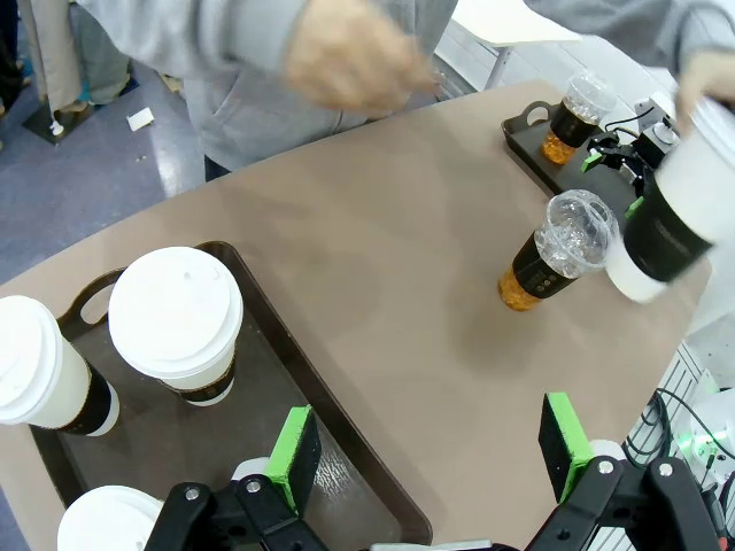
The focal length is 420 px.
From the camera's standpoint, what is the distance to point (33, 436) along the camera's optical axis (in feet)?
0.95

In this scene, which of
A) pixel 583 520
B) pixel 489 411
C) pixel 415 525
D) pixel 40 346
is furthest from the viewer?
pixel 489 411

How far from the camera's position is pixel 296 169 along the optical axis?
54.0 cm

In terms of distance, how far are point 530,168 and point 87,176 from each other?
1614mm

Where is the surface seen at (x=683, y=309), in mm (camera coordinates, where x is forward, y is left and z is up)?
(596, -571, -50)

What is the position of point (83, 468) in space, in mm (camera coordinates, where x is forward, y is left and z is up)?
(312, 280, -184)

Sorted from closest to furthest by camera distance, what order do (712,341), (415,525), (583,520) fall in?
(583,520)
(415,525)
(712,341)

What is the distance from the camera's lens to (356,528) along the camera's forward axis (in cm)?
35.3

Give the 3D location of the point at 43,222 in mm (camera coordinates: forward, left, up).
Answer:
(1262, 1264, 232)

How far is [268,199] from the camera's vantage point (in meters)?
0.51

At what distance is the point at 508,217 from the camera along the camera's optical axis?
0.58m

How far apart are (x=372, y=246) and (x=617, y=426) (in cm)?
40.7

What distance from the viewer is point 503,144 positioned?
667 millimetres

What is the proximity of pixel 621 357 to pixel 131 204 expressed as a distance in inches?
61.87

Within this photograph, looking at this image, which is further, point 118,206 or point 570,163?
point 118,206

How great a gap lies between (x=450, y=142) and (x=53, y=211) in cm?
151.8

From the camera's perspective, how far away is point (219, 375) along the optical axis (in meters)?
0.31

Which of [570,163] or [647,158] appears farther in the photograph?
[570,163]

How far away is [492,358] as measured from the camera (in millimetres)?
472

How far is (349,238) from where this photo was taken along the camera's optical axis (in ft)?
1.66

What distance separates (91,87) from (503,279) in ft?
6.48

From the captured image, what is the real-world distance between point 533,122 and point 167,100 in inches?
65.36
